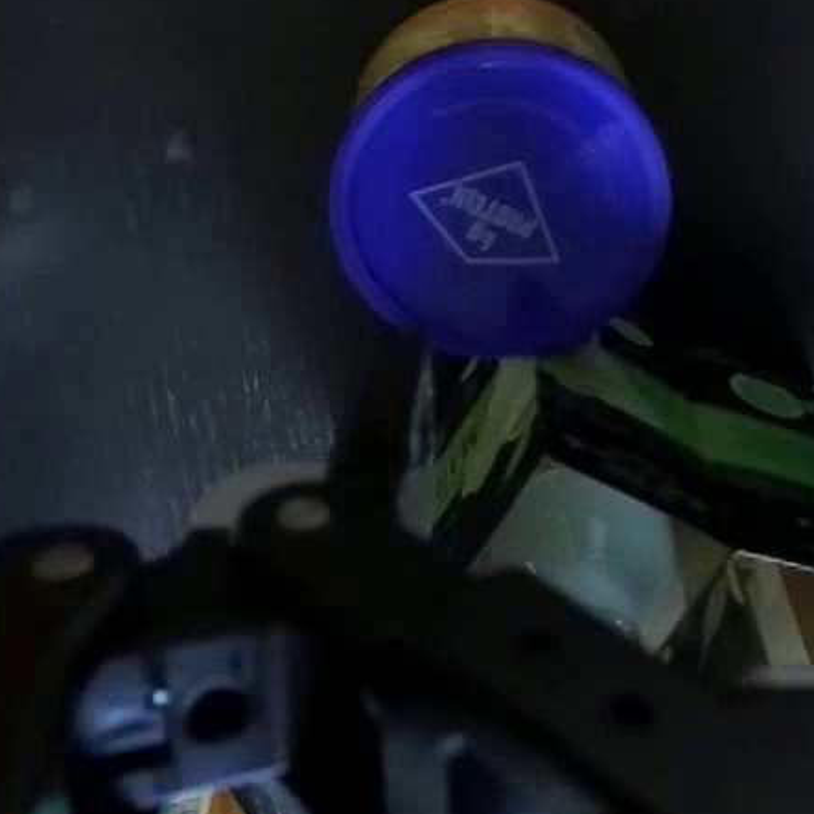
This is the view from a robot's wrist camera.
The blue lid has a width of 8.6 cm.
The distance from the camera to the blue lid is 34.3 cm.
